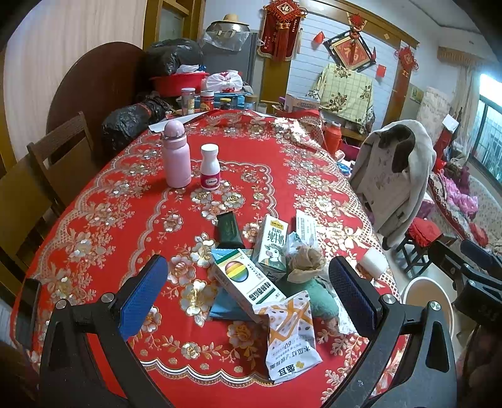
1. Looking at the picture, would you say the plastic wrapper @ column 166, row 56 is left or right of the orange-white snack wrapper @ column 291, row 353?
Left.
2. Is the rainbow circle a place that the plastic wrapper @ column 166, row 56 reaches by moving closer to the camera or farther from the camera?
Closer.
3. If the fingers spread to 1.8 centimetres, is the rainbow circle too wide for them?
Yep.
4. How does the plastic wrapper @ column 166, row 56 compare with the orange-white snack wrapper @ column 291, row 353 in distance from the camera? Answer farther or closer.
Farther.
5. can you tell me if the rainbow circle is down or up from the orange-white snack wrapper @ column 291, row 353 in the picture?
Up.
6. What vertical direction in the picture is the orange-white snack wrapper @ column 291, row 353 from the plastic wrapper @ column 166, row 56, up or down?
Down.
